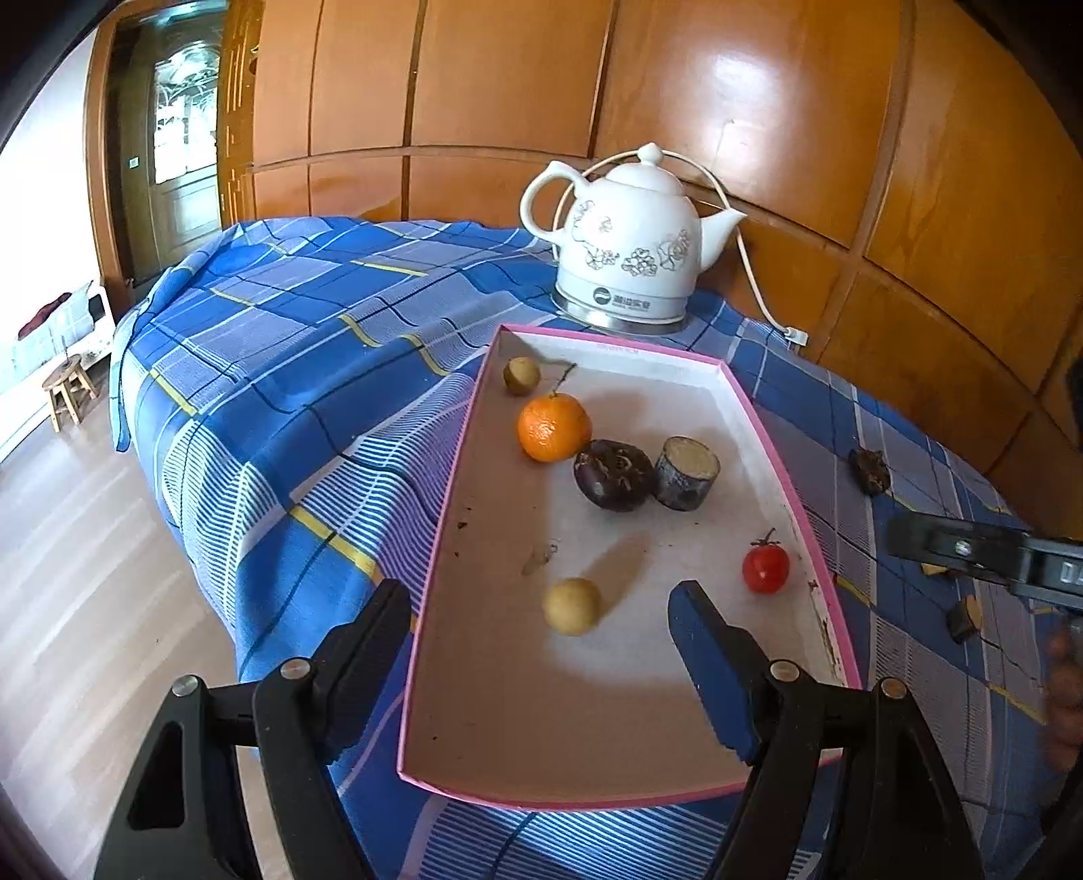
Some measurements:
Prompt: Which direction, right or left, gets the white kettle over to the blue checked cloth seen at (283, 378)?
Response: Left

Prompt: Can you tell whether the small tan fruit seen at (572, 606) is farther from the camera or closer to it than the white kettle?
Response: Closer

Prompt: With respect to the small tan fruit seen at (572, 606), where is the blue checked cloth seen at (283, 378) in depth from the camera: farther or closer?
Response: Farther

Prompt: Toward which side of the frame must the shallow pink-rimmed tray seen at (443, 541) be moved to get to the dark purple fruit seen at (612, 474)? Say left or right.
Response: Right

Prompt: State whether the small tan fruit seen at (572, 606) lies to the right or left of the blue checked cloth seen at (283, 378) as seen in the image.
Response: Right

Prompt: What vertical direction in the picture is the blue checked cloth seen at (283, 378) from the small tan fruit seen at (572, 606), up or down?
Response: Up

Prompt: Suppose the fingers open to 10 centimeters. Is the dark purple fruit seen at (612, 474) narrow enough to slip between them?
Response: Yes

